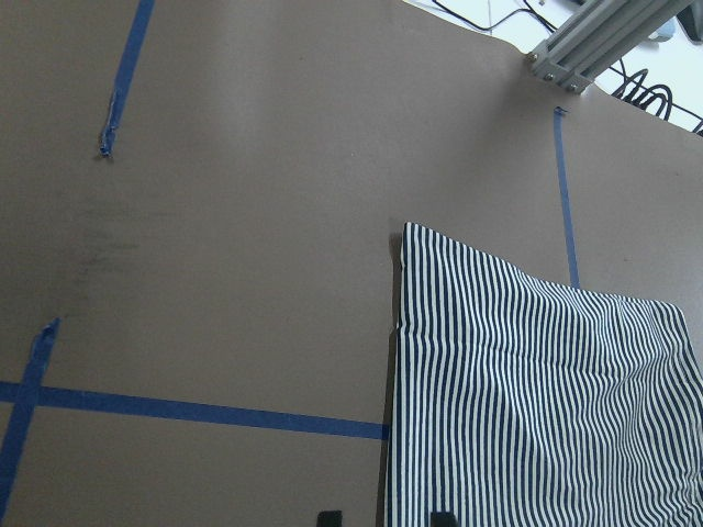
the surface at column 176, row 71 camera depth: 368 mm
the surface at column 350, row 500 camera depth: 317 mm
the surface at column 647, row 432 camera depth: 440 mm
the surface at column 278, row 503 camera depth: 299 mm
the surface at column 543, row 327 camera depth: 422 mm
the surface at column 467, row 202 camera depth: 444 mm
